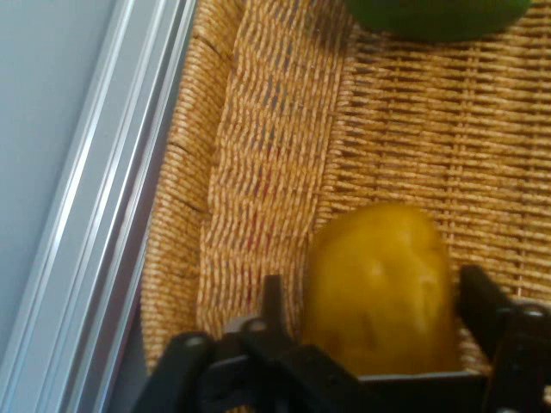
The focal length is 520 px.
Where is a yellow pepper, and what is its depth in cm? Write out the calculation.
Location: (379, 289)
Endpoints: (303, 296), (453, 284)
Size in the image = sqrt((453 - 303)^2 + (296 - 284)^2) = 150 px
Real size: about 5.7 cm
Depth = focal length * real size / size in the image = 520 * 5.7 / 150 = 19.8 cm
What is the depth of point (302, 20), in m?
0.259
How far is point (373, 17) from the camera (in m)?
0.237
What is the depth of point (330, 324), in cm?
19.6
